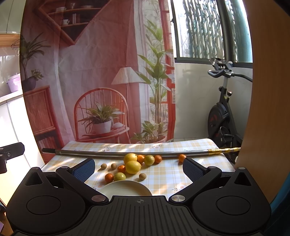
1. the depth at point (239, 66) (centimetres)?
about 114.9 centimetres
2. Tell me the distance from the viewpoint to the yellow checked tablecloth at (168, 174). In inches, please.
about 20.5 inches
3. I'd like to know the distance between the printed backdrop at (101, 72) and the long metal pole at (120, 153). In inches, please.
about 22.1 inches
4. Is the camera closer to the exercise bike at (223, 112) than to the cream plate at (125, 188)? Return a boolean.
false
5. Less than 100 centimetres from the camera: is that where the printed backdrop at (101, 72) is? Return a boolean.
true
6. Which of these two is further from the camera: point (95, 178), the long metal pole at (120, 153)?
the long metal pole at (120, 153)
